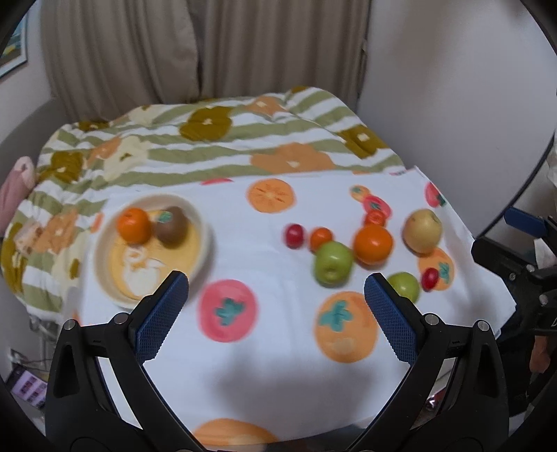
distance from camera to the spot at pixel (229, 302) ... 24.7 cm
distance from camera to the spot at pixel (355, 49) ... 97.5 cm
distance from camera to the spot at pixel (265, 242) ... 30.9 cm
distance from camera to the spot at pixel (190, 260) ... 27.4 cm
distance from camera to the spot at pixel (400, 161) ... 68.8 cm
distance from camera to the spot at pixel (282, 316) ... 23.9 cm
